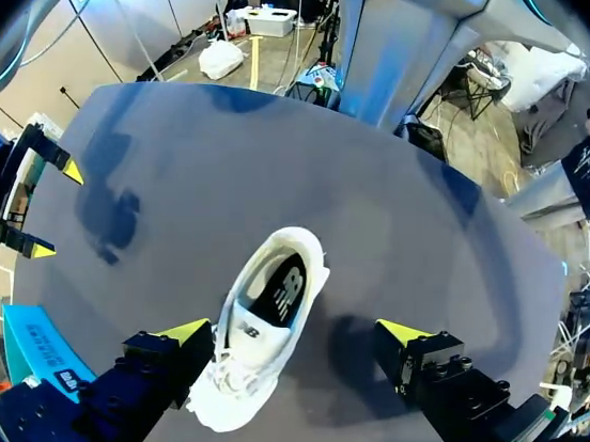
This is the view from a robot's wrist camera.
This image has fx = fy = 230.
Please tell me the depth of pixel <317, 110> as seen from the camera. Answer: 37.2 cm.
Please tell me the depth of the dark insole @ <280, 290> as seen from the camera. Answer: 25.1 cm.
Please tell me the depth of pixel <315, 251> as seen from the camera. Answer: 19.1 cm.
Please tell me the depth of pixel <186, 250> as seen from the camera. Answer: 30.1 cm.
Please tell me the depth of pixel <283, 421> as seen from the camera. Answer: 23.0 cm.
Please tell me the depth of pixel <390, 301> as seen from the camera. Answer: 28.4 cm.
